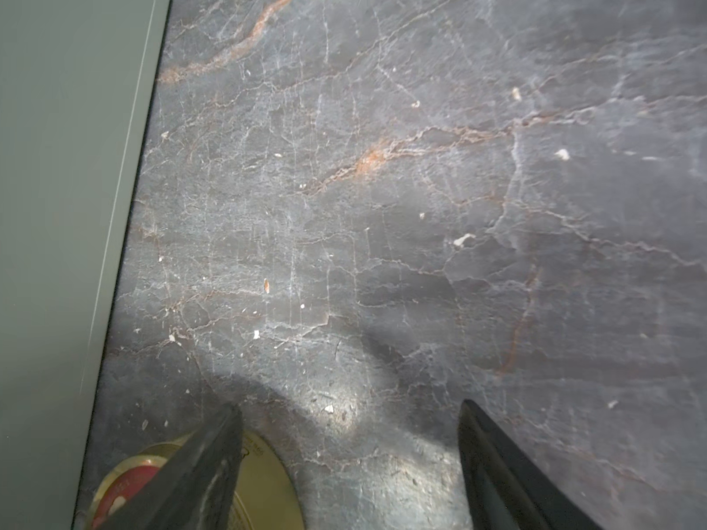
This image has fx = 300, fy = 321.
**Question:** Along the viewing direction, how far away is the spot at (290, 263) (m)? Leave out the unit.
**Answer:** 0.156

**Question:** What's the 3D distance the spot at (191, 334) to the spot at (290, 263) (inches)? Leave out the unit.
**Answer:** 3.1

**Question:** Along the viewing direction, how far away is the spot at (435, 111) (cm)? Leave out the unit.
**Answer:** 13.3

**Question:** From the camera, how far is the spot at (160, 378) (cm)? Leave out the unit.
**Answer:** 18.6

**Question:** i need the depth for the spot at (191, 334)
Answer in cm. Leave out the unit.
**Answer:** 17.8

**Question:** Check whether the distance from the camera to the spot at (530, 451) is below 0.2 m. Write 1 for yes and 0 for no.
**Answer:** 1

